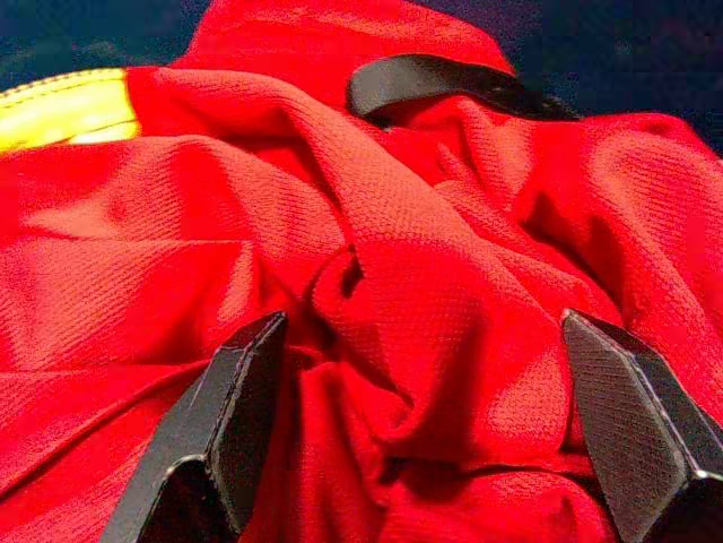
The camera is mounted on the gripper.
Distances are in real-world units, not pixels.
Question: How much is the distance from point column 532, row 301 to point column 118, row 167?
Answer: approx. 99 millimeters

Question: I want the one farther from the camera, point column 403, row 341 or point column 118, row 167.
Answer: point column 118, row 167

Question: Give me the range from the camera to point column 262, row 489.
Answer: approx. 90 millimeters

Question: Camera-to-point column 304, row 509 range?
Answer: approx. 90 millimeters

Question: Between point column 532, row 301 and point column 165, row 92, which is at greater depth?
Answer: point column 165, row 92

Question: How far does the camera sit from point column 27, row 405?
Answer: approx. 86 millimeters

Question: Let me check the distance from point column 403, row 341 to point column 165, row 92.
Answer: approx. 88 millimeters

